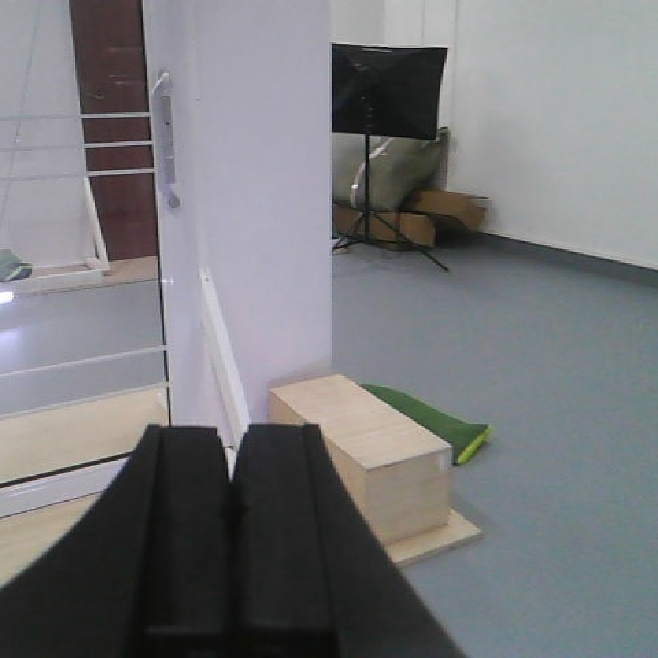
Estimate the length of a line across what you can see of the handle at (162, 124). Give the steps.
Actual size ≈ 31.9 cm
Opposite edges: (159, 73), (169, 206)
Size in the image = √((169 − 159)² + (206 − 73)²) = 133 px
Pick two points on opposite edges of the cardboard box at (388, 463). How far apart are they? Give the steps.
Actual size ≈ 52.5 cm
Opposite edges: (311, 379), (444, 525)
Size in the image = √((444 − 311)² + (525 − 379)²) = 197 px
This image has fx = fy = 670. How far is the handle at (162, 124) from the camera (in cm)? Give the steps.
Depth = focal length × actual size ÷ size in the image = 670 × 31.9 ÷ 133 = 160.7 cm
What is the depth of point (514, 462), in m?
1.937
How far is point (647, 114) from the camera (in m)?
3.406
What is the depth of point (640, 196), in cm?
350.8
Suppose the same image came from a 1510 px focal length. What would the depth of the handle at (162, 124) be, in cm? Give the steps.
Depth = focal length × actual size ÷ size in the image = 1510 × 31.9 ÷ 133 = 362.2 cm
